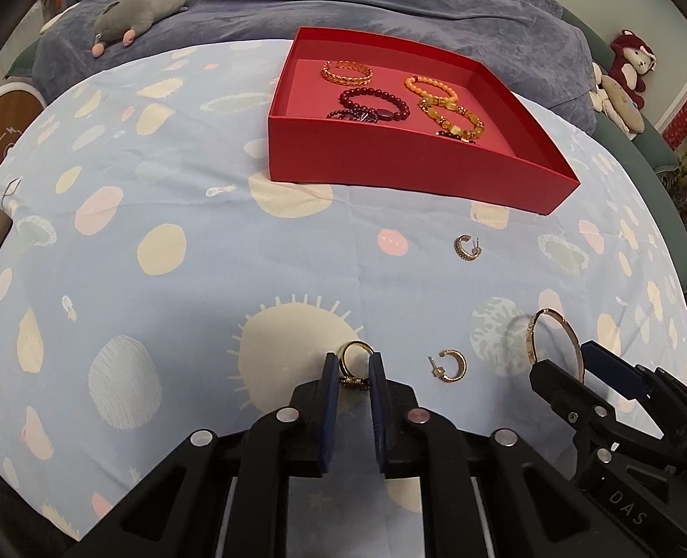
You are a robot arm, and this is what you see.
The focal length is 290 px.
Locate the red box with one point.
(398, 170)
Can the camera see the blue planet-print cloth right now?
Yep.
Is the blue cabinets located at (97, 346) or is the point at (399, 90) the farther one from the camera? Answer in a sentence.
I can't see the blue cabinets here.
